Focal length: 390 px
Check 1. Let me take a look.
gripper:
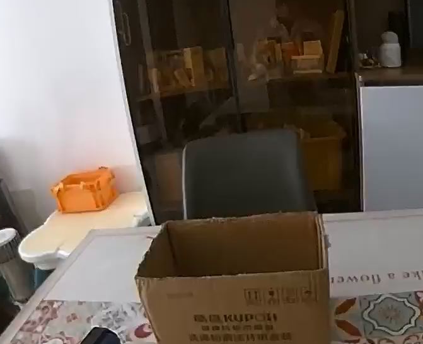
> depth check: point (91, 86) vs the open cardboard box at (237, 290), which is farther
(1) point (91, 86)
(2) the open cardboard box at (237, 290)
1
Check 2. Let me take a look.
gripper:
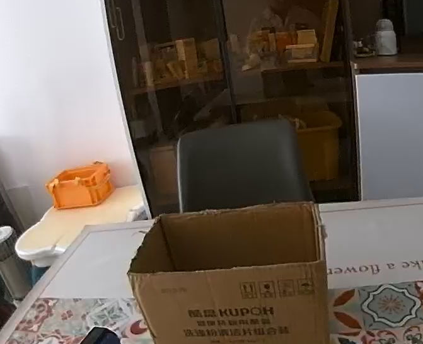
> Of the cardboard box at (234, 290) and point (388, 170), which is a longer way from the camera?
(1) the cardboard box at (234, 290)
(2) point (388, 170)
2
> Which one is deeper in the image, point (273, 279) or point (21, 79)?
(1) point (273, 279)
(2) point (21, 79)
2
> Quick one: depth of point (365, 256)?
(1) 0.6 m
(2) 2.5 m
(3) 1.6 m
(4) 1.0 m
1
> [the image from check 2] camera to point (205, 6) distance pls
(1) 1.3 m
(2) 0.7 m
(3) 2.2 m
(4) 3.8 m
1
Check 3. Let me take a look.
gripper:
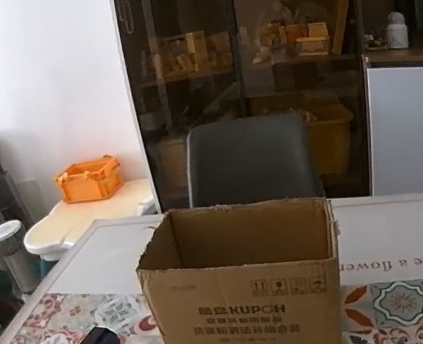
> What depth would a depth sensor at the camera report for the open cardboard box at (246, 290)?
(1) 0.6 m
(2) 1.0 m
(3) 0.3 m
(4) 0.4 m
4
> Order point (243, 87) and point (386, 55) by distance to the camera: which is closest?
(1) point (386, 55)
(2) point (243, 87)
1
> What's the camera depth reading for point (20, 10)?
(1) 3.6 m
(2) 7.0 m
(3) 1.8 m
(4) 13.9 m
3
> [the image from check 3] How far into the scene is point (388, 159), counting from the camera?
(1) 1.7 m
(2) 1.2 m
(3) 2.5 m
2
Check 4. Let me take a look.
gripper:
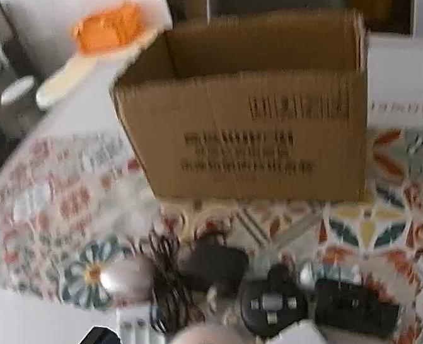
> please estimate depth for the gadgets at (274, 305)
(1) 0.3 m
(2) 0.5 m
1
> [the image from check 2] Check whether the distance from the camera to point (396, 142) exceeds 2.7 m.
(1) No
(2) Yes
1
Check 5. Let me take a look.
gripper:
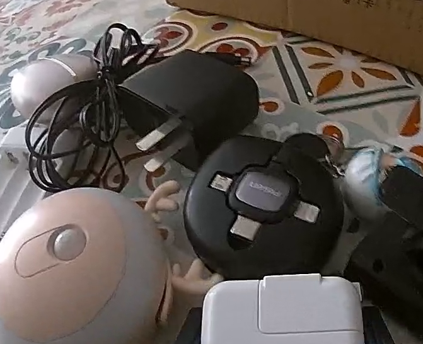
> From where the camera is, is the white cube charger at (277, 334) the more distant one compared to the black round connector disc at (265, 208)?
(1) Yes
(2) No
2
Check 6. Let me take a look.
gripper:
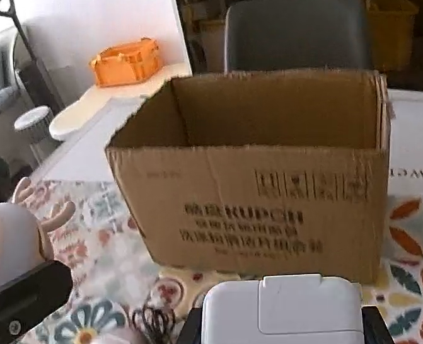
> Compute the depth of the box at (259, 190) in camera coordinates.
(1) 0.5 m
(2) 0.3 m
2
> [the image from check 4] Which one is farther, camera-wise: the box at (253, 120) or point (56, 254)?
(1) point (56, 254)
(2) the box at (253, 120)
1
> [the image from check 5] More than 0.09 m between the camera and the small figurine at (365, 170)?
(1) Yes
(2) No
1
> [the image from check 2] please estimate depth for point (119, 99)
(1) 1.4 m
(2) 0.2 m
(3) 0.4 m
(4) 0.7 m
1
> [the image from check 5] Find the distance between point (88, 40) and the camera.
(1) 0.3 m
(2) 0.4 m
1
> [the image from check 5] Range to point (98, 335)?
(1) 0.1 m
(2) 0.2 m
1
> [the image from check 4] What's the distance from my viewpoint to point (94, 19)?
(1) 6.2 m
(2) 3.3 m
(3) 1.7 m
3
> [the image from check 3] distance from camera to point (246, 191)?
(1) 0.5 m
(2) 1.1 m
2
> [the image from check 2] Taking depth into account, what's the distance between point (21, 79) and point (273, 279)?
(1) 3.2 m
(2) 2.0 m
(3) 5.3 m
2
